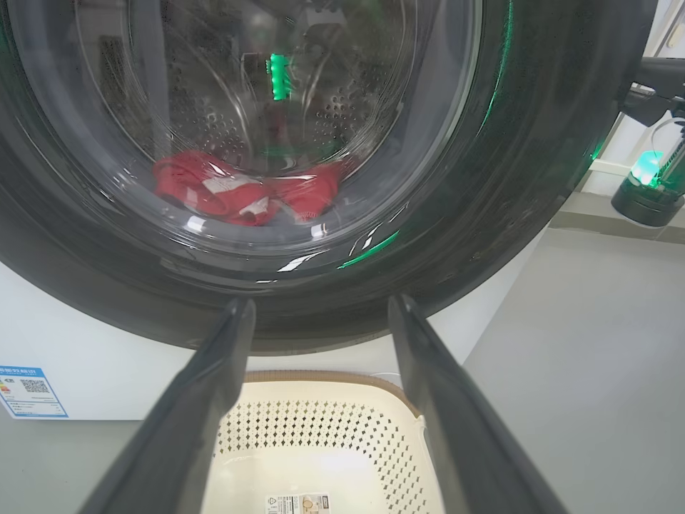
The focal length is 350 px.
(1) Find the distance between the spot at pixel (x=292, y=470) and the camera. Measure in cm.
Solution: Maybe 44.1 cm.
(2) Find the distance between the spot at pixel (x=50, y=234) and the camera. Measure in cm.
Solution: Maybe 23.4 cm.
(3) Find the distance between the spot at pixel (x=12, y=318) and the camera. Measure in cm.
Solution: Maybe 30.4 cm.
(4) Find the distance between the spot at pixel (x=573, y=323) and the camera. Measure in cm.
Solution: Maybe 80.3 cm.
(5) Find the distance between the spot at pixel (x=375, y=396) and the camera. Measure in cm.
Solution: Maybe 42.2 cm.
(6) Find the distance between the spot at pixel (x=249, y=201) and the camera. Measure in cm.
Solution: Maybe 32.7 cm.
